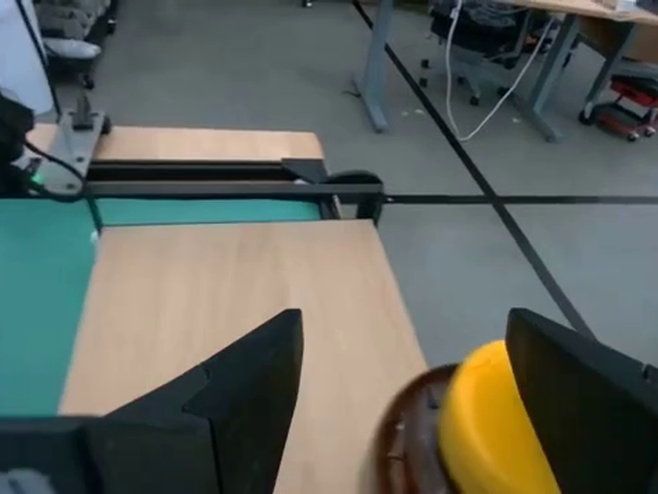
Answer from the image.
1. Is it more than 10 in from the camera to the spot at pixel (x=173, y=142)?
yes
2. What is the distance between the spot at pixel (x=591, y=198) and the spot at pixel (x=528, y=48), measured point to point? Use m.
1.405 m
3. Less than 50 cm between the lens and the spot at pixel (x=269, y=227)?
yes
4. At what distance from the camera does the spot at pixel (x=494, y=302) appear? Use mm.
1673 mm
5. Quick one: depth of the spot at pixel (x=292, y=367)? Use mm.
95 mm
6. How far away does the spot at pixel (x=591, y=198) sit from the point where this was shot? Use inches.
90.7 in
